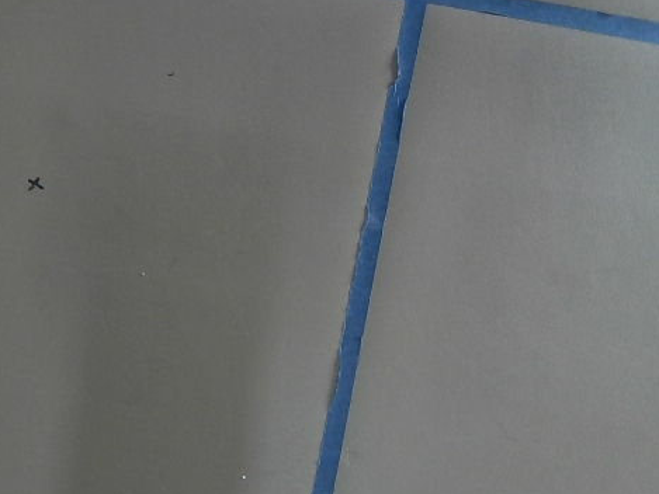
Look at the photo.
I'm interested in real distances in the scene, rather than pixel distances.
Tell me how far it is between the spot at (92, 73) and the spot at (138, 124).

approximately 3.3 centimetres

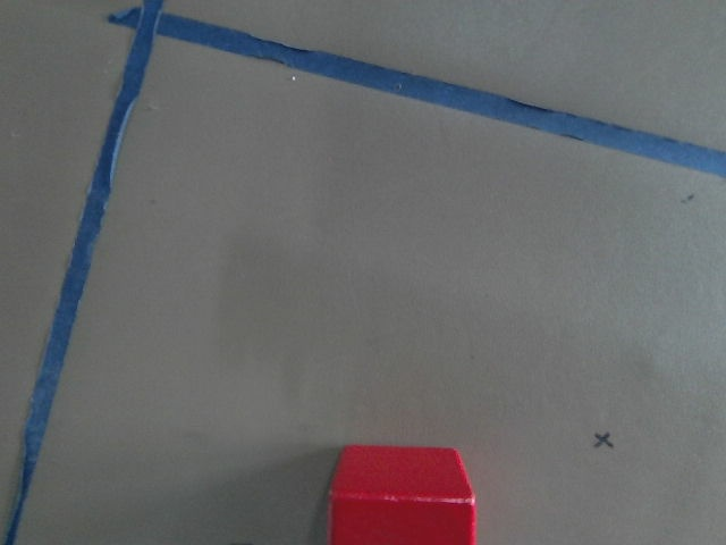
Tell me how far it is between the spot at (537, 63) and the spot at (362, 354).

approximately 14.3 centimetres

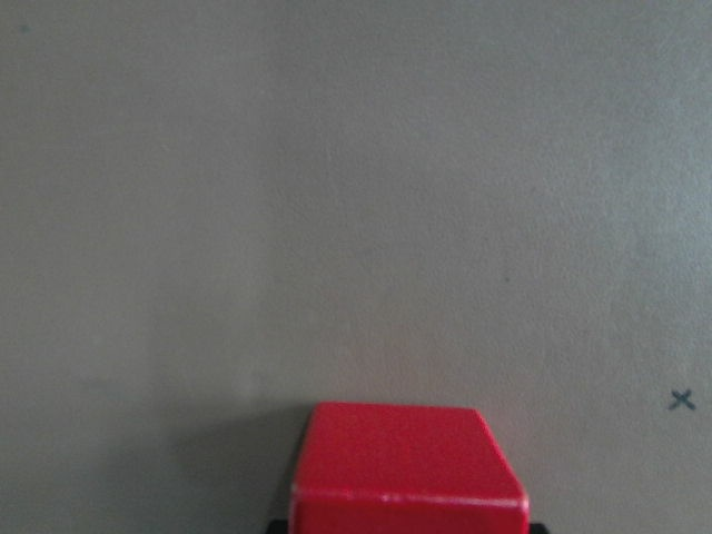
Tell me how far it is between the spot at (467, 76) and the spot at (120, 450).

approximately 15.2 centimetres

